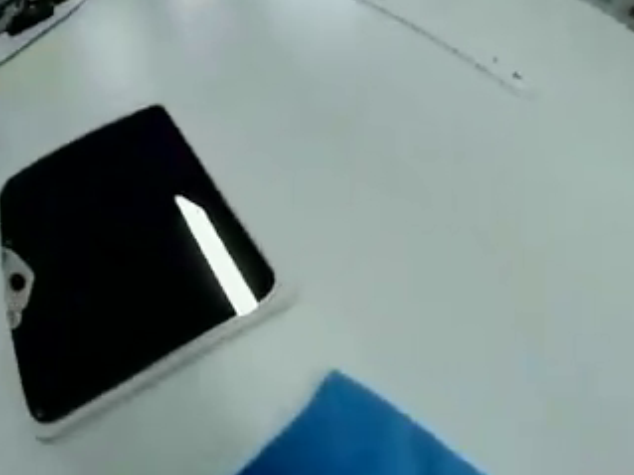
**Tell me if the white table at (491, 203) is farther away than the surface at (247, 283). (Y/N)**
Y

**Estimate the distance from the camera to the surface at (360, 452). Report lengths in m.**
0.159 metres

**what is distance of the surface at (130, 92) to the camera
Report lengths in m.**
0.363 metres

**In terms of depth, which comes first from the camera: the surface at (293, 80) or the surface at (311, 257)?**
The surface at (311, 257)

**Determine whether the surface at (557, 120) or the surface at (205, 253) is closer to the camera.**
The surface at (205, 253)

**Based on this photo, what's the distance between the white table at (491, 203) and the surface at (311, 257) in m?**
0.131 metres

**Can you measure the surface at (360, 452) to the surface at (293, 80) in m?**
0.310 metres

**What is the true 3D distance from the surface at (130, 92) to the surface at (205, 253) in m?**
0.233 metres

